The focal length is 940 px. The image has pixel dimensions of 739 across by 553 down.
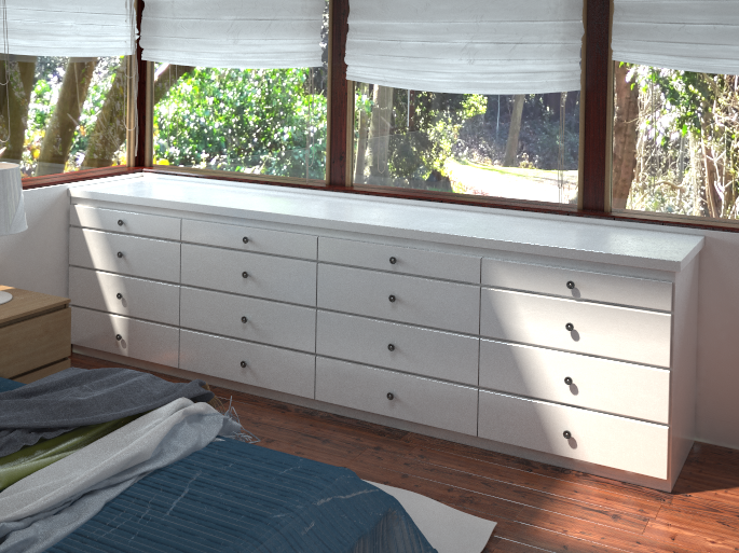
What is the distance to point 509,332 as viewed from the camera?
3958 millimetres

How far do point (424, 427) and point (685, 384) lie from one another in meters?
1.09

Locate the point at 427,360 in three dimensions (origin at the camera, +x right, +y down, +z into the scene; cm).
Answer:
(24, 34, 416)

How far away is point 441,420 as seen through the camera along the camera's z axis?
418 centimetres

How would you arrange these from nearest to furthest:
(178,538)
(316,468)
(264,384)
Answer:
(178,538) < (316,468) < (264,384)

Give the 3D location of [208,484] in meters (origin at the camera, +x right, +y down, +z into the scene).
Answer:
(-0.49, 0.62, 3.07)

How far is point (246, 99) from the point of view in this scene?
519 centimetres

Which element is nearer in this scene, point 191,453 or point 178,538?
point 178,538

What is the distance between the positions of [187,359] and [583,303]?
6.58ft

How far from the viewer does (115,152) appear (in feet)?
17.8

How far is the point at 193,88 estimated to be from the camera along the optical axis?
17.5 ft

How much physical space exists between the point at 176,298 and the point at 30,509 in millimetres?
2106

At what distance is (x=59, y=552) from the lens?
2.66 meters

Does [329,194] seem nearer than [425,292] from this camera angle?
No

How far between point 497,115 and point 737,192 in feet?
3.67

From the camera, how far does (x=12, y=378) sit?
13.3 ft

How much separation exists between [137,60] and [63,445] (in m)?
2.95

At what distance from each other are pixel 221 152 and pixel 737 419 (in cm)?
292

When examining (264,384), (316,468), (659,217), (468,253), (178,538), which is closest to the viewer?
(178,538)

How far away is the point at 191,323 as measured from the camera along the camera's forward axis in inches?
186

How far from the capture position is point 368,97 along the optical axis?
4835 mm

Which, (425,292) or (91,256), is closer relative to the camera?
(425,292)

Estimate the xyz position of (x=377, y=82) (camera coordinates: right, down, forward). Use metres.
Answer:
(0.04, -0.97, 4.69)
